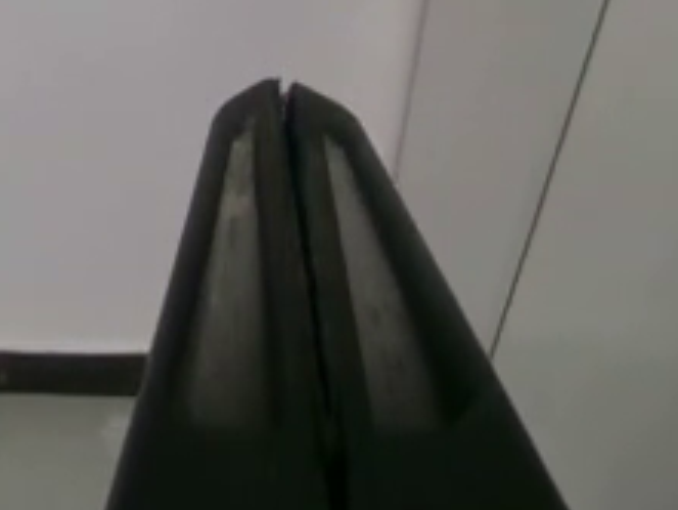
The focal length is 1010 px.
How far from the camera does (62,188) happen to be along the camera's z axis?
0.747 metres

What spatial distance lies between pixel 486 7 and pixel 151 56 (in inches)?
9.88

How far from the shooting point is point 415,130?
26.73 inches

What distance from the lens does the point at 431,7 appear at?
0.637 meters

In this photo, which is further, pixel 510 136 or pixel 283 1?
pixel 283 1

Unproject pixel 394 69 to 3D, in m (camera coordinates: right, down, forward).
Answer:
(0.035, -0.127, 0.694)

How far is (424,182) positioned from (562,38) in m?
0.252

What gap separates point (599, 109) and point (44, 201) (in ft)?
1.568

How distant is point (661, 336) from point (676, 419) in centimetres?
8.4

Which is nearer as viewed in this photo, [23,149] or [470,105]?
[470,105]

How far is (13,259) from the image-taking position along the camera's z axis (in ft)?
2.625

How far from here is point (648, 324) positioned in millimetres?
520

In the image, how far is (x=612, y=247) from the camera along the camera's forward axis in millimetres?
472

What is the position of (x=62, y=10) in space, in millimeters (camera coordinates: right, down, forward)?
(-181, -159, 634)

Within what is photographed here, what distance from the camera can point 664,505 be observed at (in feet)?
2.199

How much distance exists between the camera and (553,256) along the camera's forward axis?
0.470 metres

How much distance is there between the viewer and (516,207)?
1.560 ft

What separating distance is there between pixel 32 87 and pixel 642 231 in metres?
0.415

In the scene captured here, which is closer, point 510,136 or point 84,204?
point 510,136

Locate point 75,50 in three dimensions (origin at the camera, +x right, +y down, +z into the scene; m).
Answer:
(-0.178, -0.137, 0.657)

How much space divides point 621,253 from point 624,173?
52 mm
